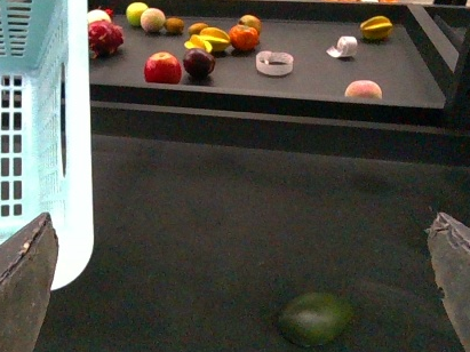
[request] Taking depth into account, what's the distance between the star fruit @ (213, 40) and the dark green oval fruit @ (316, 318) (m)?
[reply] I get 0.913 meters.
